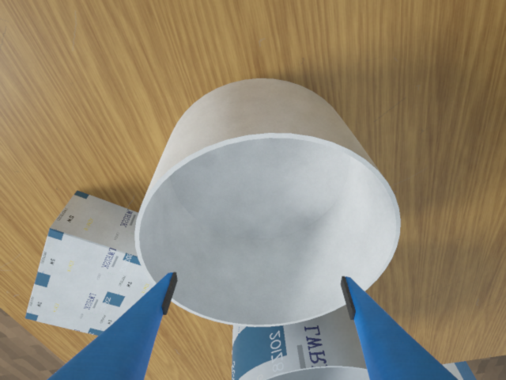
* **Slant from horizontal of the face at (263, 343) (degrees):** 90°
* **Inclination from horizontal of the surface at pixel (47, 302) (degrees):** 0°
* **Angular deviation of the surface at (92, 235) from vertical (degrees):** 0°
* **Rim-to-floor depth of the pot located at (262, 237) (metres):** 0.091 meters
